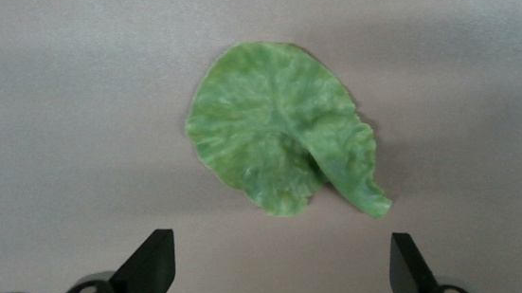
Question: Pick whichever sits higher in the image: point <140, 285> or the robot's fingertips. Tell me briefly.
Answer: The robot's fingertips are higher in the image.

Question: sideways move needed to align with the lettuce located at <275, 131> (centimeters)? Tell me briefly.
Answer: About 1.0 cm to the left.

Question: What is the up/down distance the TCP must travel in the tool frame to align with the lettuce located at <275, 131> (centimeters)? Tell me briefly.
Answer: Around 4.2 cm up, I think.

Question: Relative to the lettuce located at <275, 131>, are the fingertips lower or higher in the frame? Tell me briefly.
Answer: The fingertips are lower in the frame.

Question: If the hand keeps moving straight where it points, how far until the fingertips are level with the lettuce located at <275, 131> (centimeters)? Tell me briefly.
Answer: 8.5 cm forward.

